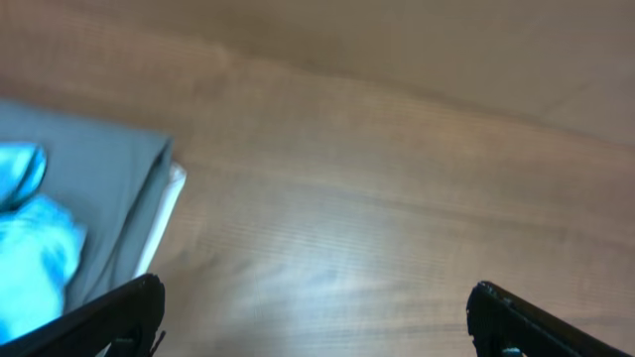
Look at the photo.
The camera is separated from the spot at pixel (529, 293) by 15 in.
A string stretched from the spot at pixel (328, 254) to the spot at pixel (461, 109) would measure 11 in.
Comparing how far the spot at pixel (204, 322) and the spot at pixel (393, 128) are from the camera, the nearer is the spot at pixel (204, 322).
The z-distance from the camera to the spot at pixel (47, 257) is 8 in.
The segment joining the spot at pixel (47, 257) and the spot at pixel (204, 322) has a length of 5 in.
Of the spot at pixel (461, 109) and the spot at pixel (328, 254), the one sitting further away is the spot at pixel (461, 109).
